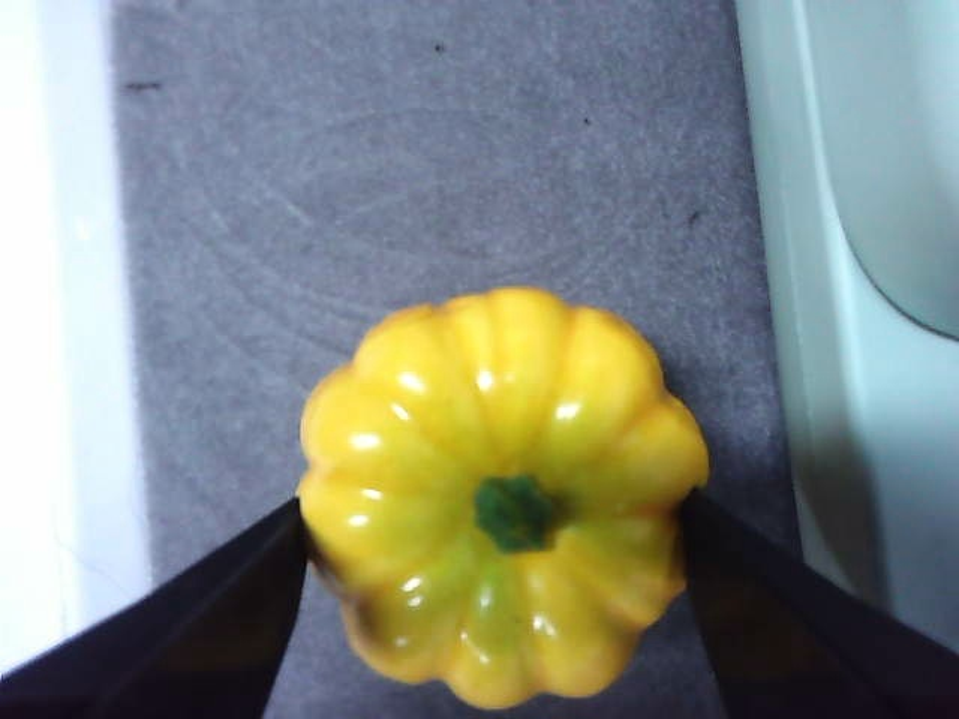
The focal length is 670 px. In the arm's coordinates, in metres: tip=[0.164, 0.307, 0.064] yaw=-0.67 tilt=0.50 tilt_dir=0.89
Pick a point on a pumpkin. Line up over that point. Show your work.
Pumpkin: at (501, 486)
Spot straight below the gripper: (496, 519)
Offset right in the image ≈ 0.000 m
Offset up in the image ≈ 0.008 m
Image right, in the arm's axes = (cos(yaw), sin(yaw)) = (cos(-0.67), sin(-0.67)) = (0.784, -0.621)
Image up, in the arm's axes = (-sin(yaw), cos(yaw)) = (0.621, 0.784)
Move = offset right × image right + offset up × image up = 0.000 × (0.784, -0.621) + 0.008 × (0.621, 0.784) = (0.005, 0.006) m
New position = tip + move = (0.164, 0.307) + (0.005, 0.006) = (0.169, 0.313) m
Distance to move = √(0.005² + 0.006²) = 0.008 m
Lined up to begin with (within 0.02 m)? 0.008 < 0.02, so yes
